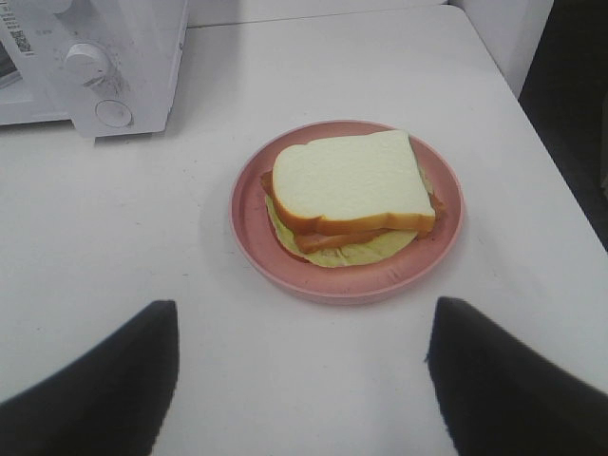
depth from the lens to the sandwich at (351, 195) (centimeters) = 39.8
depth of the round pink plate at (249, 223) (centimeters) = 43.7
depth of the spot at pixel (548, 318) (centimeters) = 37.5
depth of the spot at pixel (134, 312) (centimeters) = 40.0
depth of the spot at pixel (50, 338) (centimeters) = 38.9
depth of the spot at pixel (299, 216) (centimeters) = 38.8
